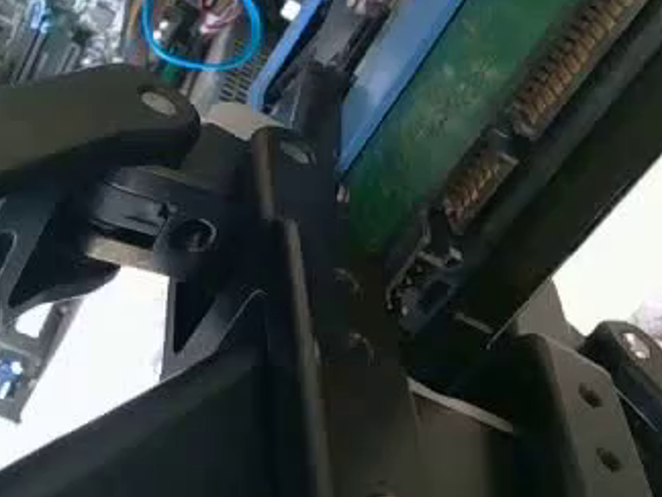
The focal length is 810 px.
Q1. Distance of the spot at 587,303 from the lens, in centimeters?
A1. Roughly 59.6 cm from the viewpoint.

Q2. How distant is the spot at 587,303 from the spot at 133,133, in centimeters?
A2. About 54.2 cm.

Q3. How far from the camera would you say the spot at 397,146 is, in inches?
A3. Roughly 4.9 in.

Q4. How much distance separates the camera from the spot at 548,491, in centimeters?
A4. Close to 8.9 cm.

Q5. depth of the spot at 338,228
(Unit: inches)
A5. Maybe 4.0 in.

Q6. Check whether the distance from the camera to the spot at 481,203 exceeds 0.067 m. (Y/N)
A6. Y

